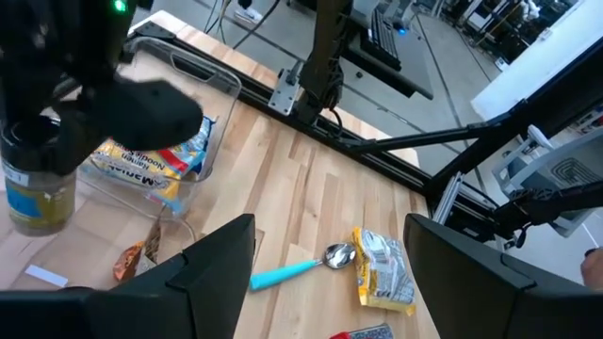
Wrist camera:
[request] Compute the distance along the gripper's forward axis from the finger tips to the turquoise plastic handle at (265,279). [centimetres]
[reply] 24.2 centimetres ahead.
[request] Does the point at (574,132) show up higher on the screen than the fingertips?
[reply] Yes.
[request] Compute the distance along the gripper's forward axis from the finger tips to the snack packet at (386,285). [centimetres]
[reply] 28.5 centimetres ahead.
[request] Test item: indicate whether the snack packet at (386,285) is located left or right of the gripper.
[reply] Easy: right.
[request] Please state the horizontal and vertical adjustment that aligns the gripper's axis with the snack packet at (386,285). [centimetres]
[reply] Aligning the claw with the snack packet at (386,285) in the tool frame takes 11.6 centimetres right and 26.9 centimetres down.
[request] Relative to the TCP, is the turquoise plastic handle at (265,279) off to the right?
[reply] No.
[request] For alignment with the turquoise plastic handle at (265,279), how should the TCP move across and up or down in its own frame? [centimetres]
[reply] Move the gripper 6.4 centimetres left and 22.1 centimetres down.
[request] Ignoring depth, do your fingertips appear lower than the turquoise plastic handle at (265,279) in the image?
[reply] No.
